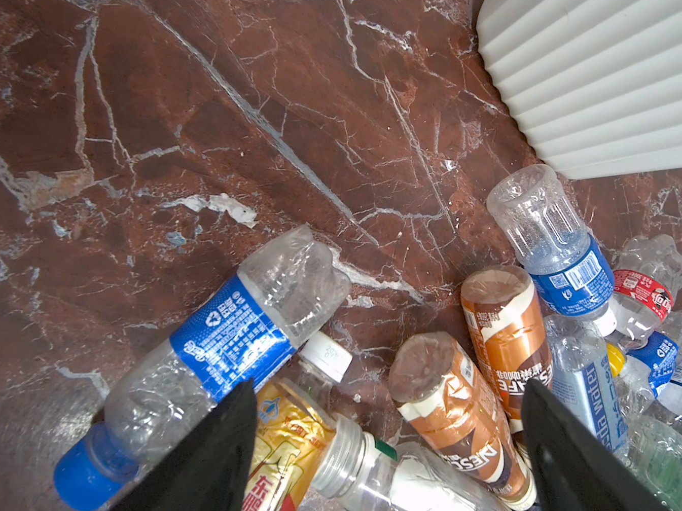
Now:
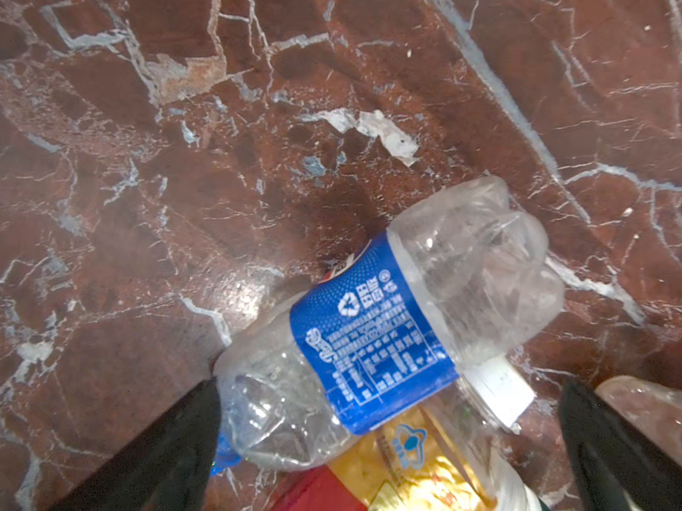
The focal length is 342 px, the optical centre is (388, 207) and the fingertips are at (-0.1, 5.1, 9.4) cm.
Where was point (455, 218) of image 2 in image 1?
[280, 253]
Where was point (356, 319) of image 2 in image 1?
[219, 327]
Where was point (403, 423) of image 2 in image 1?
[264, 400]
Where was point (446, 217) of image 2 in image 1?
[275, 254]
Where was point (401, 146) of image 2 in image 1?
[244, 215]
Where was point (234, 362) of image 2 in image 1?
[126, 385]
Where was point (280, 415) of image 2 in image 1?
[167, 415]
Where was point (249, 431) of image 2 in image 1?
[145, 435]
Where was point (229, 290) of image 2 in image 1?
[106, 350]
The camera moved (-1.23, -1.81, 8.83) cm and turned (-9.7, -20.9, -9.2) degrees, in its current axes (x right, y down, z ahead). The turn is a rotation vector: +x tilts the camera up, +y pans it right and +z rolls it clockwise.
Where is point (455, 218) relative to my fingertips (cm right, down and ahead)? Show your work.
Match in image 1: (280, 253)
Lens distortion: small
With the camera's turn undone = (280, 253) rotated by (9.7, 20.9, 9.2) degrees = (407, 187)
Parallax in x = 407 − 455 = -48 px
Pixels from centre = 407 − 388 = 19 px
Depth = (focal length × move right − pixels from centre × move ahead) ÷ parallax = (342 × (-1.23) − 19 × 8.83) ÷ (-48) = (-420.66 − 167.77) ÷ (-48) = -588.43 ÷ (-48) = 12.3 cm
Right of the camera = (x − centre x) × depth ÷ focal length = (455 − 388) × 12.3 ÷ 342 = 2.4 cm
Down from the camera = (y − centre y) × depth ÷ focal length = (218 − 207) × 12.3 ÷ 342 = 0.4 cm
From the fingertips = (right, down, depth) − fingertips = (2.4, 0.4, 12.3) − (-0.1, 5.1, 9.4) = (2.5, -4.7, 2.9) cm
Between the fingers? no
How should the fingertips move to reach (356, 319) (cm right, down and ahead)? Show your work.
Match in image 1: (219, 327)
Lens distortion: small
With the camera's turn undone = (219, 327) rotated by (9.7, 20.9, 9.2) degrees = (349, 241)
Parallax in y = 241 − 319 = -78 px
Pixels from centre = 241 − 207 = 34 px
Depth = (focal length × move down − pixels from centre × move ahead) ÷ parallax = (342 × (-1.81) − 34 × 8.83) ÷ (-78) = (-619.02 − 300.22) ÷ (-78) = -919.24 ÷ (-78) = 11.8 cm
Right of the camera ≈ -1.1 cm
Down from the camera ≈ 3.6 cm
From the fingertips = (right, down, depth) − fingertips = (-1.1, 3.6, 11.8) − (-0.1, 5.1, 9.4) = (-1.0, -1.5, 2.4) cm
Between the fingers? no
